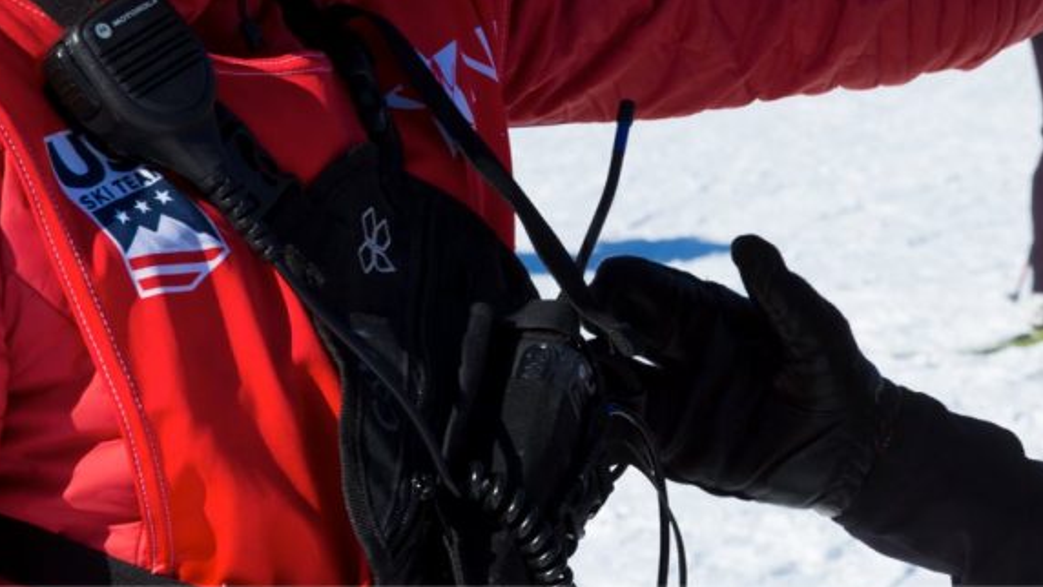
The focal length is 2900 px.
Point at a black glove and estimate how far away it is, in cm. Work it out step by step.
Position in the image: (750, 380)
Edge pixels: (608, 261), (865, 478)
Span in pixels = √((865 - 608)² + (478 - 261)²) = 336 px
Physical span ≈ 17.4 cm
Distance from the camera = focal length · physical span / span in pixels = 2900 · 17.4 / 336 = 150.2 cm
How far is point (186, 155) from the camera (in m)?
1.234
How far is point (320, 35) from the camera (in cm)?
134.9
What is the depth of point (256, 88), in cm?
129.7
